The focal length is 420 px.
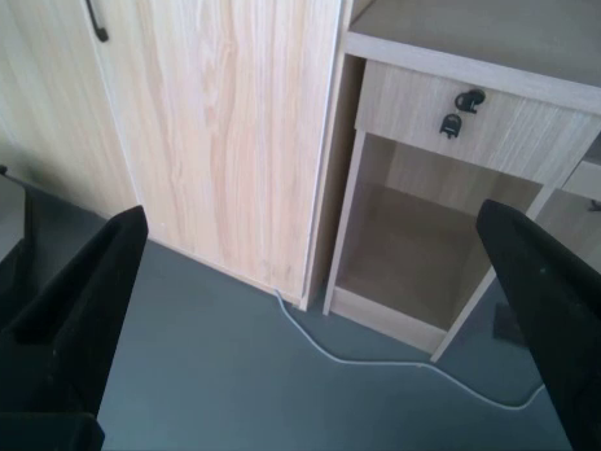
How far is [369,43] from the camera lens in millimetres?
529

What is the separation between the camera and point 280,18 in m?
0.548

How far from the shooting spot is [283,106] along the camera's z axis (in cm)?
63.2

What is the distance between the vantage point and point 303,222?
778mm

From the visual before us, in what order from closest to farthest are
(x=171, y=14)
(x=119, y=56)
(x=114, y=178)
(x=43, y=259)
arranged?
(x=171, y=14)
(x=119, y=56)
(x=114, y=178)
(x=43, y=259)

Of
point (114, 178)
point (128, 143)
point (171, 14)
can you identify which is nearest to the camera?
point (171, 14)

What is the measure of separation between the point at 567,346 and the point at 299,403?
85.2 centimetres

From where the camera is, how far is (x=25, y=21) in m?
0.721

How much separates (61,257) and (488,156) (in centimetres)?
97.7

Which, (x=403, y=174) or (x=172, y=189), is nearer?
(x=172, y=189)

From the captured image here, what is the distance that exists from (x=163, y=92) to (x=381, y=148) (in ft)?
1.289

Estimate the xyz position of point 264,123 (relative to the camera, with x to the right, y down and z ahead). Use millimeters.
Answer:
(-56, -157, 664)

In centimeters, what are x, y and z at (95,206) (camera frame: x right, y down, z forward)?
(-51.4, -4.6, 103.6)

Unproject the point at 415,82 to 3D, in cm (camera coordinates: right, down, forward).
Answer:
(14.2, -17.8, 55.0)

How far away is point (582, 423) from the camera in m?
0.091

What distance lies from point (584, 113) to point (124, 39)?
63.6cm

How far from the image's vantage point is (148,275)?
1026mm

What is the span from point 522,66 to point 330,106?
0.233 metres

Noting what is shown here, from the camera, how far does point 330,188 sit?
74.8 cm

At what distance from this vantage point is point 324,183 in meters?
0.711

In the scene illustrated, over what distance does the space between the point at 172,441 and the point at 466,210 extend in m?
0.840

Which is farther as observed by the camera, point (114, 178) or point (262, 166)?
point (114, 178)

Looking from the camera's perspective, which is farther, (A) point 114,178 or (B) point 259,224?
(A) point 114,178
